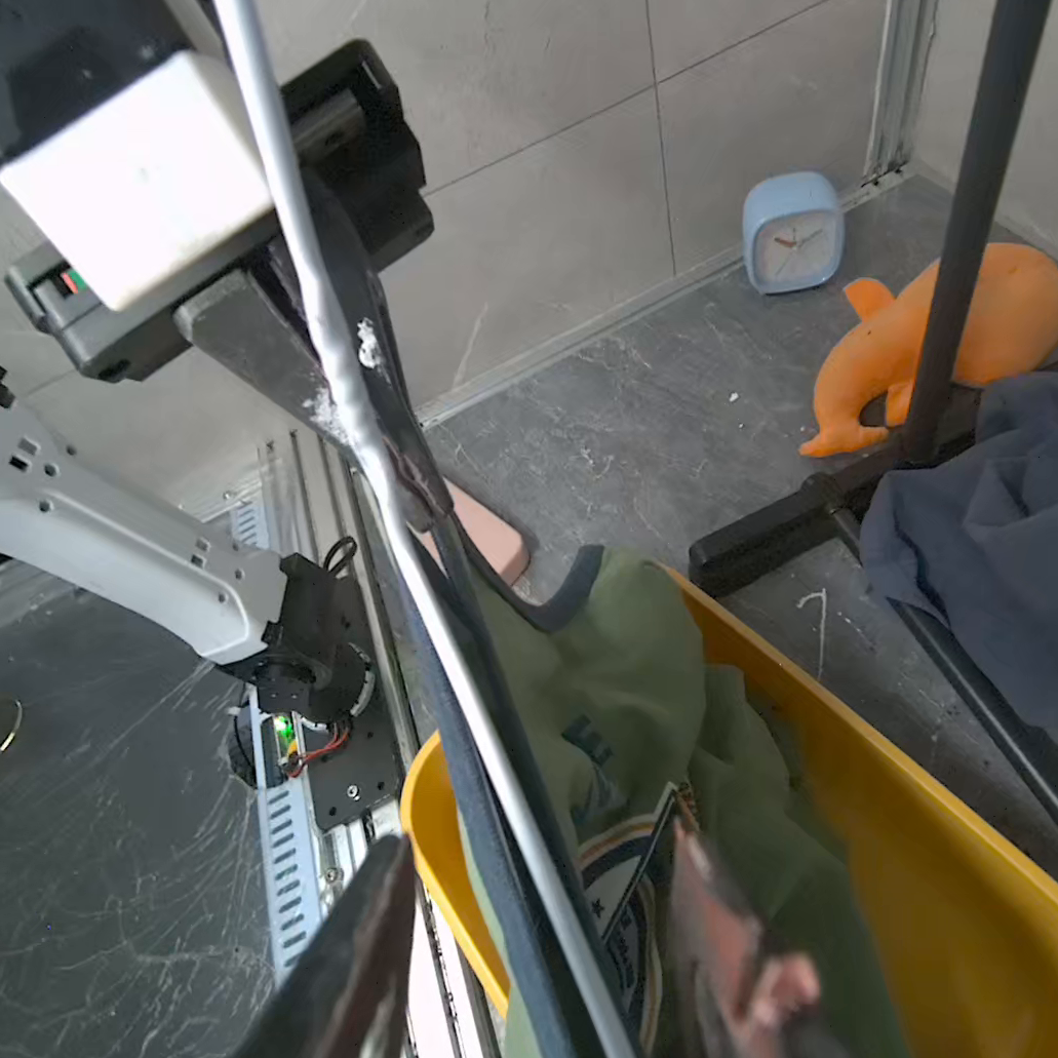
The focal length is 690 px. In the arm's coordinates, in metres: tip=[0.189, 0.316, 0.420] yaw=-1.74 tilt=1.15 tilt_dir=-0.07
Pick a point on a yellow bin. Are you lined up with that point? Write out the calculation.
Yellow bin: at (1001, 964)
Where the gripper would land if lowered vertically: (697, 1022)
Offset right in the image ≈ 0.168 m
Offset up in the image ≈ 0.024 m
Image right, in the arm's axes = (cos(yaw), sin(yaw)) = (cos(-1.74), sin(-1.74)) = (-0.168, -0.986)
Image up, in the arm's axes = (-sin(yaw), cos(yaw)) = (0.986, -0.168)
Move = offset right · image right + offset up · image up = 0.168 · (-0.168, -0.986) + 0.024 · (0.986, -0.168) = (-0.005, -0.170) m
New position = tip + move = (0.189, 0.316) + (-0.005, -0.170) = (0.184, 0.146) m
Distance to move = √((-0.005)² + (-0.170)²) = 0.170 m
Lined up (within 0.02 m)? 0.170 ≥ 0.02, so no
